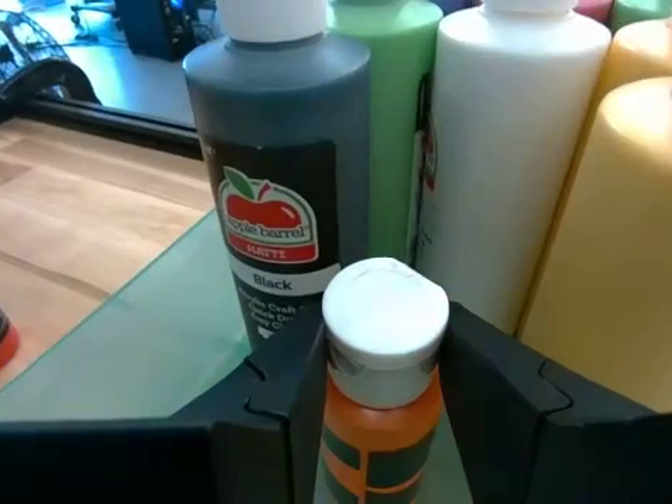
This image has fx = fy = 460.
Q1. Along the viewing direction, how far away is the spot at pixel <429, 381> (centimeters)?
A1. 10.3cm.

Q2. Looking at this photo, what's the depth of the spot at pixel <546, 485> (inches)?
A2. Around 2.4in.

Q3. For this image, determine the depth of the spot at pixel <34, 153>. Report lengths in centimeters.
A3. The depth is 37.1cm.

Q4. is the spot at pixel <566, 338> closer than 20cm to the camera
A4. yes

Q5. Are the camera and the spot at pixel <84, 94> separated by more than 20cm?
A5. yes

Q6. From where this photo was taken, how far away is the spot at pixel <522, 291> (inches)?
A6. Depth: 6.9in.

